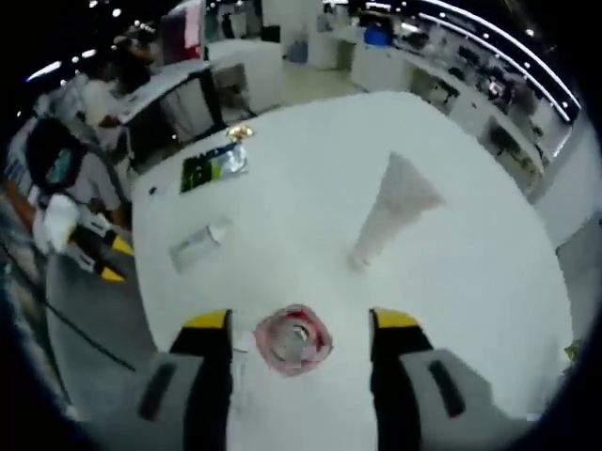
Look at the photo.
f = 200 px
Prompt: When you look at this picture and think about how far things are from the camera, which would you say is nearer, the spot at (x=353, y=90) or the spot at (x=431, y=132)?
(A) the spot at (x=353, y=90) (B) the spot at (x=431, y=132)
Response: (B)

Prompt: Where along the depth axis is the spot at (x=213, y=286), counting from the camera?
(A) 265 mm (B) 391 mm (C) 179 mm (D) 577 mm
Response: (A)

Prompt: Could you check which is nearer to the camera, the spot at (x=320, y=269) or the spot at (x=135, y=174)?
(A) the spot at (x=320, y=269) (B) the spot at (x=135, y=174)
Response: (A)

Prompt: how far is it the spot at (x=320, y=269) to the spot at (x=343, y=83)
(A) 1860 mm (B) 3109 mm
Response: (B)

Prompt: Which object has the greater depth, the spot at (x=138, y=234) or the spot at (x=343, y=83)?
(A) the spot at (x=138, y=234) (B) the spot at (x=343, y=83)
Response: (B)

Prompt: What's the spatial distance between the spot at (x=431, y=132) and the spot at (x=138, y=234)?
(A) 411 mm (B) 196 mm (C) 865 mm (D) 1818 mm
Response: (C)

